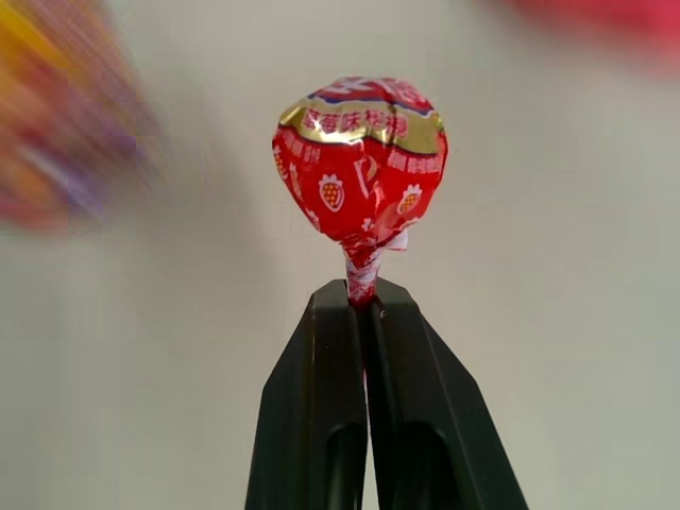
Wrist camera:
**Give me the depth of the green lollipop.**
Not found.

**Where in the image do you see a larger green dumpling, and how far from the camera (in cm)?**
No larger green dumpling visible.

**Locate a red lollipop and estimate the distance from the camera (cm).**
(361, 168), 6.8cm

